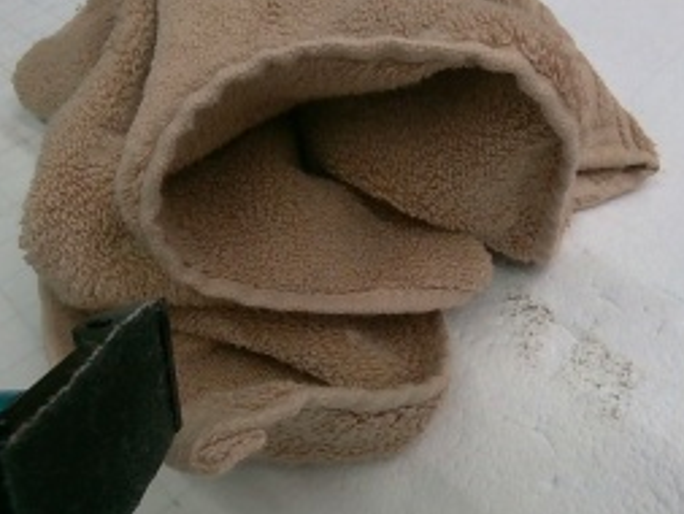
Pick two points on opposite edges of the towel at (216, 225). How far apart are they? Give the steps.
Real size ≈ 15.0 cm
Edge pixels: (22, 225), (563, 225)
Size in pixels = 563 - 22 = 541 px
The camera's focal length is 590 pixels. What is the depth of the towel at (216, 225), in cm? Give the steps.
Depth = focal length · real size / size in pixels = 590 · 15.0 / 541 = 16.4 cm
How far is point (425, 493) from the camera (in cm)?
15.9
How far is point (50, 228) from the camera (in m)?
0.151
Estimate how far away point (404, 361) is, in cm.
16.6
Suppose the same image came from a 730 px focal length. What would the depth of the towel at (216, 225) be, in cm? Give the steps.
Depth = focal length · real size / size in pixels = 730 · 15.0 / 541 = 20.2 cm
